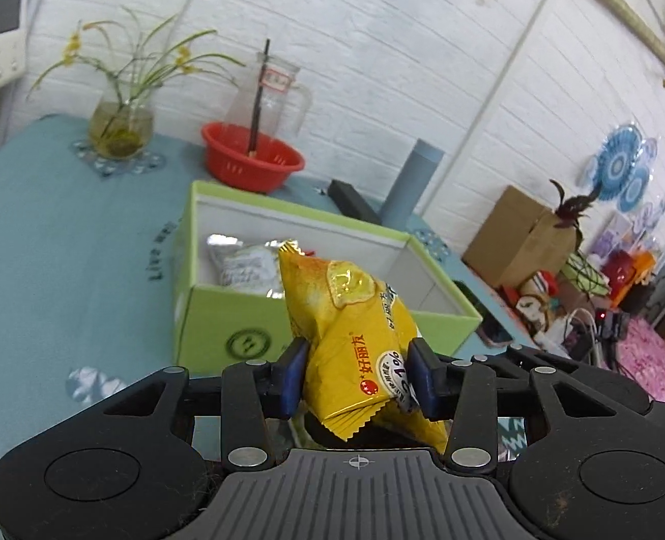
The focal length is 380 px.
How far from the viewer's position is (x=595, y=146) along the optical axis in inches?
37.50

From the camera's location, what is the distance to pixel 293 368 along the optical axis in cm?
11.3

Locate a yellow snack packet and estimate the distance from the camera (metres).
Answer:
[355, 340], 0.128 metres

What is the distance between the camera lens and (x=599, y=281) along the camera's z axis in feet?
3.483

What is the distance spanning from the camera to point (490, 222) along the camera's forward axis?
0.986 metres

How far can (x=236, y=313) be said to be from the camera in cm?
25.4

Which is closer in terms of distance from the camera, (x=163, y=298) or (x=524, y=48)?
(x=163, y=298)

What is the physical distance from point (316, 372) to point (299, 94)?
568mm

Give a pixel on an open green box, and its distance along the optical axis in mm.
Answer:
[223, 315], 251 mm

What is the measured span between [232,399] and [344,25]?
711 mm

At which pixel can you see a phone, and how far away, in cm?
(493, 333), 54.2 cm

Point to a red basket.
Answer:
(251, 155)

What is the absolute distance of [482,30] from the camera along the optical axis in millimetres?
661

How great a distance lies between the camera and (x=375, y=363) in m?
0.120

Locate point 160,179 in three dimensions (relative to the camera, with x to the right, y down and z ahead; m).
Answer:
(-0.255, -0.130, 0.506)

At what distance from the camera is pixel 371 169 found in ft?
2.667

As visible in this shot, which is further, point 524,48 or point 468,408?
point 524,48

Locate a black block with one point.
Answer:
(352,198)

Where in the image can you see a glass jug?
(274,91)

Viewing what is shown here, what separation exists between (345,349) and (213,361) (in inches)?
7.30

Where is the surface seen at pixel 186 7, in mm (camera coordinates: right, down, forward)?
(-264, -446, 505)

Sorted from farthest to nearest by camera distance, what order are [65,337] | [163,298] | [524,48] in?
[524,48] → [163,298] → [65,337]

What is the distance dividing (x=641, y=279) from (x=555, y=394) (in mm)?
2052
